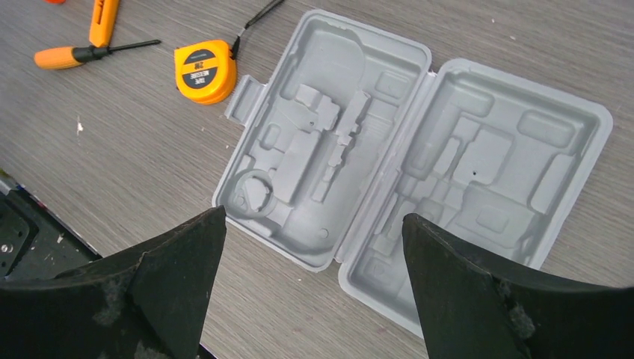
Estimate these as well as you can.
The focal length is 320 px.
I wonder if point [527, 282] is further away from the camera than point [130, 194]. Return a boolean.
false
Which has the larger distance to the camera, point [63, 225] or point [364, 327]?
Point [63, 225].
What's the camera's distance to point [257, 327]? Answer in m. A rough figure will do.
Close to 0.29 m.
